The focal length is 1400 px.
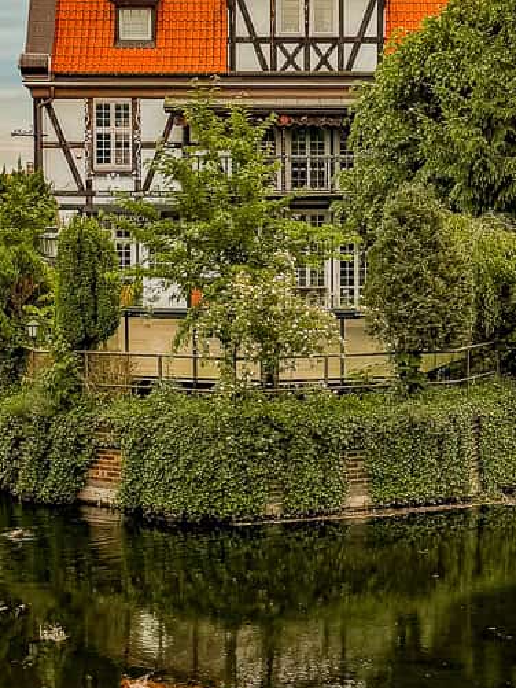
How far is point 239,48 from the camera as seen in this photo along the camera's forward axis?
121 ft

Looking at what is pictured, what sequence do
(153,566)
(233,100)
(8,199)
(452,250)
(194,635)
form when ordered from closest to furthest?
(194,635)
(153,566)
(452,250)
(8,199)
(233,100)

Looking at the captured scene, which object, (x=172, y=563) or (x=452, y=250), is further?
(x=452, y=250)

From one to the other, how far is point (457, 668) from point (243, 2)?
26.0 m

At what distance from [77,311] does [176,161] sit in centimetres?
311

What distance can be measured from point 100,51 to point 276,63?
4.80m

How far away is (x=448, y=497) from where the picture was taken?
2138 centimetres

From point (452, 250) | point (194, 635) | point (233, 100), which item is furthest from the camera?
point (233, 100)

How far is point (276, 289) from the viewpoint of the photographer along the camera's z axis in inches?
813

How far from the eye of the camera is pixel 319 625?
51.9 feet

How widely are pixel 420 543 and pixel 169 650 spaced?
17.5 feet

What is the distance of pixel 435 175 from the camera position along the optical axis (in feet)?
90.4

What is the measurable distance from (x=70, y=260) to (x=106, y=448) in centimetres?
305

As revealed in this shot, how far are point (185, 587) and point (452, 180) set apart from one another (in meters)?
12.8

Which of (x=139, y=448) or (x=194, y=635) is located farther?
(x=139, y=448)

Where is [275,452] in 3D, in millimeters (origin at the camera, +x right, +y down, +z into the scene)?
(253, 1558, 20354)

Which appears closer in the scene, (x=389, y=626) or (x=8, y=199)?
(x=389, y=626)

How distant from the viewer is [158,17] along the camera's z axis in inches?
1497

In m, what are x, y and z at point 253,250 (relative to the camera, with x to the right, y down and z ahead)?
(-0.08, -1.51, 22.43)

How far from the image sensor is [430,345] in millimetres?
22010

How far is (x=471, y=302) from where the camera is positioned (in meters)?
22.0

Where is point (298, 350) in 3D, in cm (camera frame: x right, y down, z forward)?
(60, 9, 2073)

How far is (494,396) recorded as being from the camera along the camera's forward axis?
74.4ft
